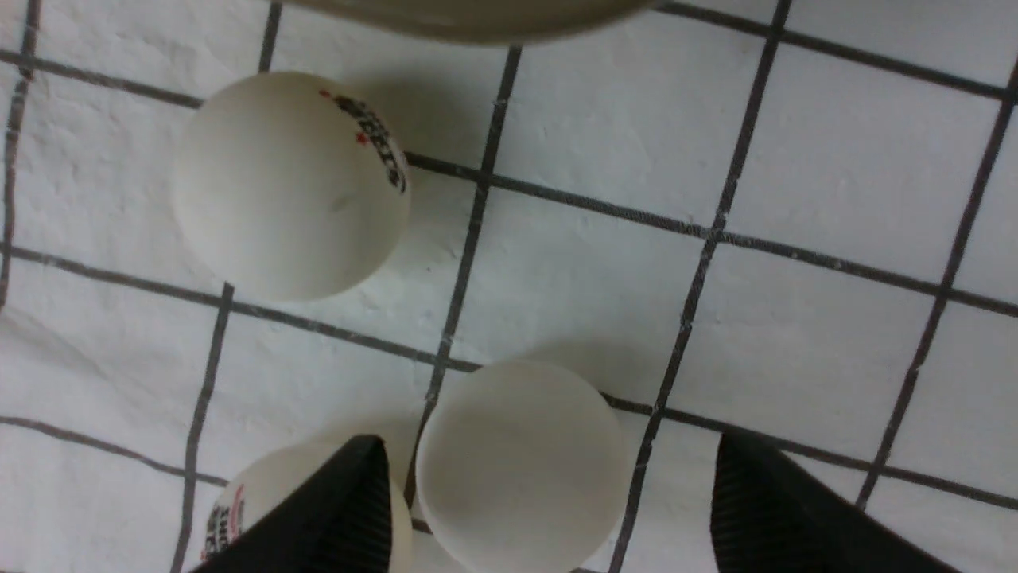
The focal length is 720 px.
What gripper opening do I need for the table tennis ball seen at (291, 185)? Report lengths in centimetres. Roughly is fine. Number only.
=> 4
